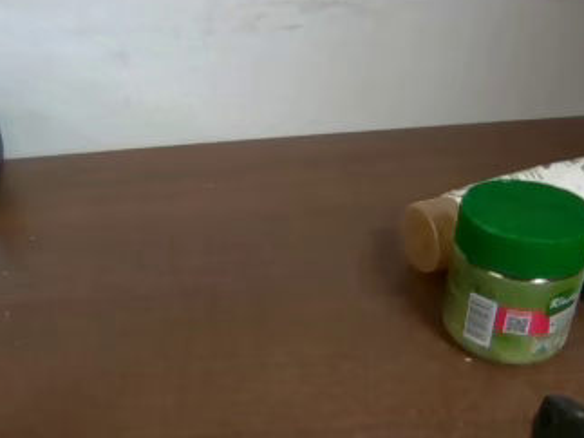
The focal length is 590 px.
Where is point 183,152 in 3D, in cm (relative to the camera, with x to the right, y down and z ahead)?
(-11.3, -6.8, 59.8)

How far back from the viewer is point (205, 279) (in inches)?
16.10

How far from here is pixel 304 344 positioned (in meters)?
0.35

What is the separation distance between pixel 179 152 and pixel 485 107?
327 millimetres

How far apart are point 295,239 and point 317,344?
0.383 ft

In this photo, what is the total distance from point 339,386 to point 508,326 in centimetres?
9.5

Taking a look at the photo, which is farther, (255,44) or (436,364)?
(255,44)

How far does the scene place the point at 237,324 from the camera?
0.37 metres

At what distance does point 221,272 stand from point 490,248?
0.614ft

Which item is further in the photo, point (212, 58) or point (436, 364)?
point (212, 58)

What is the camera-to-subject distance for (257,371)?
333 millimetres

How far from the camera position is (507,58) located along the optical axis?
0.62 metres

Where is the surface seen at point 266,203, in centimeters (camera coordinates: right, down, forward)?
(-2.3, -1.3, 50.2)

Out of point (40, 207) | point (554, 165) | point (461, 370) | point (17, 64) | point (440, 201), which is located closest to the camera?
point (461, 370)

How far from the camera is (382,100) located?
62.6 centimetres

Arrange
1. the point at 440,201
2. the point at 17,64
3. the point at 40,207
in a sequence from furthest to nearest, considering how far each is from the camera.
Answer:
1. the point at 17,64
2. the point at 40,207
3. the point at 440,201

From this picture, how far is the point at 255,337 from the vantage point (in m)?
0.36

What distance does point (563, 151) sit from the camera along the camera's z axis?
0.58 metres

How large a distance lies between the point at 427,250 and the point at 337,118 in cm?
27.3

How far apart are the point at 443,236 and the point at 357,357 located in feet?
0.32

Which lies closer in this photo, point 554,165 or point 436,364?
point 436,364

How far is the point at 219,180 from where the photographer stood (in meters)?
0.54

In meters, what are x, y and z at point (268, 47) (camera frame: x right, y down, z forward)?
(-0.024, -0.170, 0.582)
